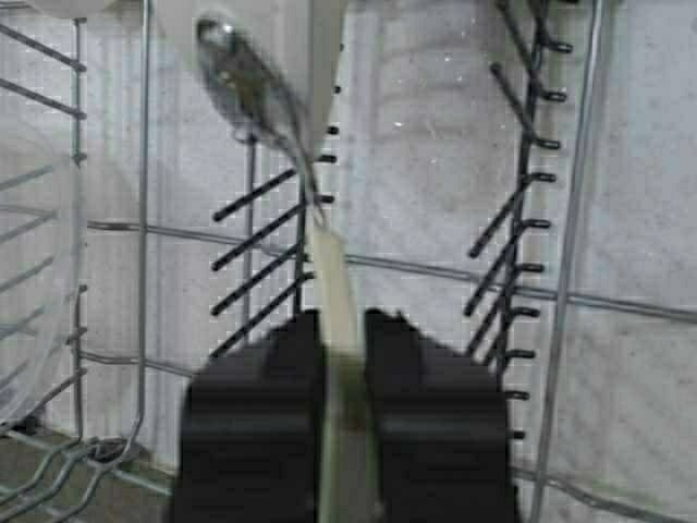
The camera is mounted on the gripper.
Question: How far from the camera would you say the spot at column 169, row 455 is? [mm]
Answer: 410 mm

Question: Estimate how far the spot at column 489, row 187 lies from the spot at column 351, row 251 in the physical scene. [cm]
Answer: 7.3 cm

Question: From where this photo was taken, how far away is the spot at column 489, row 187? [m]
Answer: 0.315 m

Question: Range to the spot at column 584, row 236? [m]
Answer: 0.301 m

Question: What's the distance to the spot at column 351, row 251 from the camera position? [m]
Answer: 0.348 m

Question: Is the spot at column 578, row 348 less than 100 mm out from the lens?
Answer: no

